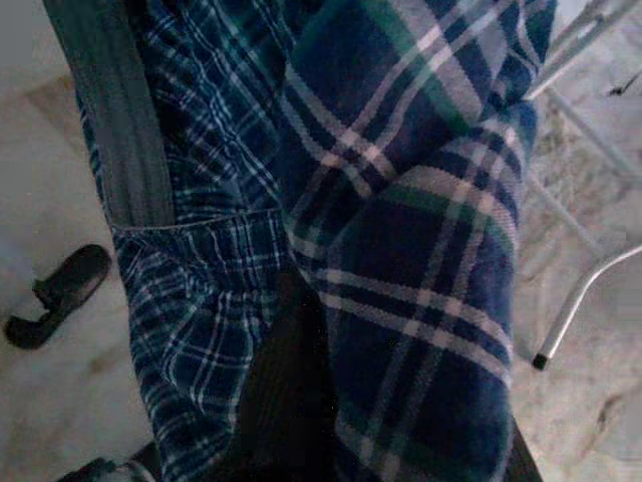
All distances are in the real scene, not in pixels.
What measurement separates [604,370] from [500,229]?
3.211ft

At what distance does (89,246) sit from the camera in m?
0.676

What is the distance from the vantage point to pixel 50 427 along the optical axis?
0.610 m

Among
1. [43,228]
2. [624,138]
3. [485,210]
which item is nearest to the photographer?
[485,210]

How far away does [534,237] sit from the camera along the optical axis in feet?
2.857

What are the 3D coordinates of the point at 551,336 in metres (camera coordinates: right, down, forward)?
(0.443, 0.194, 0.774)

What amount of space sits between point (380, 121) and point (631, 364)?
1.037 metres

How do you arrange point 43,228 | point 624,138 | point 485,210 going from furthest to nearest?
point 624,138
point 43,228
point 485,210

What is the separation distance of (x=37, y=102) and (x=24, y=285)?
33.1 centimetres

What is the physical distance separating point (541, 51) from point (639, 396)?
102.6 centimetres

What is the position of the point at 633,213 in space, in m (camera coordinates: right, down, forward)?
(0.726, -0.053, 0.935)

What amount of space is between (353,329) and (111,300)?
716mm

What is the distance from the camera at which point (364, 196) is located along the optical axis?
0.207 feet

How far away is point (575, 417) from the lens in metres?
0.778

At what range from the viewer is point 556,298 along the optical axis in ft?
2.761

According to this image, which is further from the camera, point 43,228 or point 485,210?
point 43,228

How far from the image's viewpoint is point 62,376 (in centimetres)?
63.2

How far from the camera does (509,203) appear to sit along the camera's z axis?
5.8 cm

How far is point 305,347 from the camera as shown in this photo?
0.064 m

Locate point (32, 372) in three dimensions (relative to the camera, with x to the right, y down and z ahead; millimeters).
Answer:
(-447, 211, 625)

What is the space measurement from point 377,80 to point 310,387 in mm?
48

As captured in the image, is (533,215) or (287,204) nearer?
(287,204)
